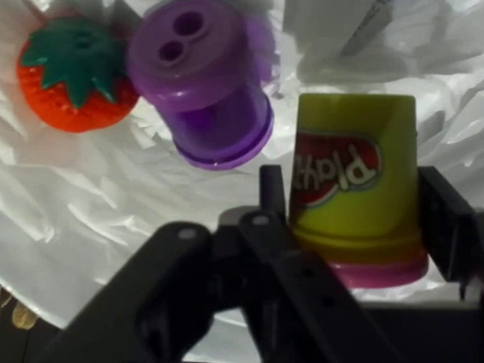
Query: Find a pink-lidded tub. Give the pixel, then the depth in inches.
Result: column 356, row 189, 5 inches
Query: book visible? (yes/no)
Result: no
